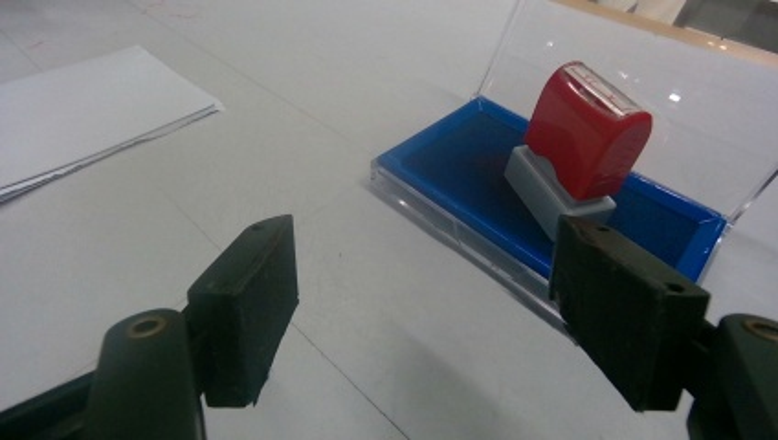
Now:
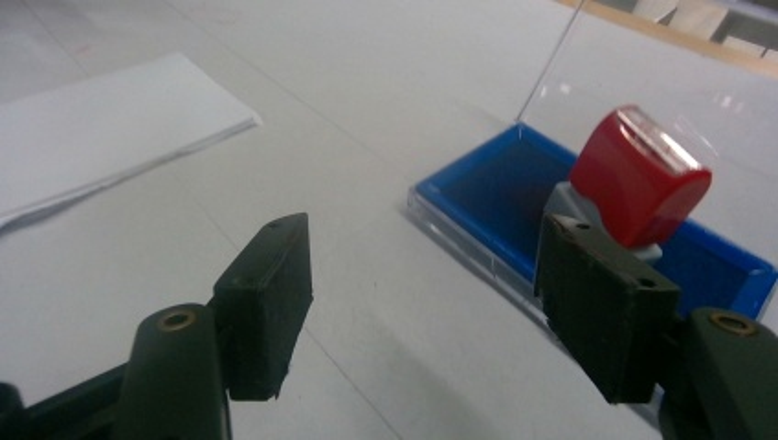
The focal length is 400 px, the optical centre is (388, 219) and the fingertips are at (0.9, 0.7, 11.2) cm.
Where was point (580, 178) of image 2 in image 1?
[534, 138]
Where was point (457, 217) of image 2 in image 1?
[422, 187]
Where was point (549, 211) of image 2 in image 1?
[509, 176]
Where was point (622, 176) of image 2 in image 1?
[571, 130]
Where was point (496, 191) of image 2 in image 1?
[457, 160]
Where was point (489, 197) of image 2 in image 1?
[450, 166]
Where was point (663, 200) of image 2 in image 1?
[609, 147]
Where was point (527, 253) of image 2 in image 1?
[489, 216]
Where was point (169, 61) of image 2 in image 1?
[127, 53]
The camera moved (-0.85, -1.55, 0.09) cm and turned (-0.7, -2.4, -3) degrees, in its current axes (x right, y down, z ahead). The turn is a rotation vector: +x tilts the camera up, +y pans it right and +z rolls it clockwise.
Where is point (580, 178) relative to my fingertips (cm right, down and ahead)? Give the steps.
Match in image 1: (534, 138)
Lens distortion: small
Without the rotation = (534, 138) rotated by (0.7, 2.4, 3) degrees = (558, 140)
Shift in y = 140 − 178 = -38 px
Pixels from centre = 140 − 219 = -79 px
Depth = (focal length × move down − pixels from centre × move ahead) / shift = (400 × (-1.55) − (-79) × 0.09) / (-38) = (-620 − (-7.11)) / (-38) = -612.89 / (-38) = 16.1 cm
Right of the camera = (x − centre x) × depth / focal length = (580 − 388) × 16.1 / 400 = 7.7 cm
Down from the camera = (y − centre y) × depth / focal length = (178 − 219) × 16.1 / 400 = -1.7 cm
From the fingertips = (right, down, depth) − fingertips = (7.7, -1.7, 16.1) − (0.9, 0.7, 11.2) = (6.8, -2.4, 4.9) cm
Between the fingers? no
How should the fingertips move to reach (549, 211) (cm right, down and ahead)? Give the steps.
Match in image 1: (509, 176)
Lens distortion: small
Without the rotation = (509, 176) rotated by (0.7, 2.4, 3) degrees = (530, 177)
Shift in y = 177 − 211 = -34 px
Pixels from centre = 177 − 219 = -42 px
Depth = (focal length × move down − pixels from centre × move ahead) / shift = (400 × (-1.55) − (-42) × 0.09) / (-34) = (-620 − (-3.78)) / (-34) = -616.22 / (-34) = 18.1 cm
Right of the camera = (x − centre x) × depth / focal length = (549 − 388) × 18.1 / 400 = 7.3 cm
Down from the camera = (y − centre y) × depth / focal length = (211 − 219) × 18.1 / 400 = -0.4 cm
From the fingertips = (right, down, depth) − fingertips = (7.3, -0.4, 18.1) − (0.9, 0.7, 11.2) = (6.4, -1.1, 6.9) cm
Between the fingers? no
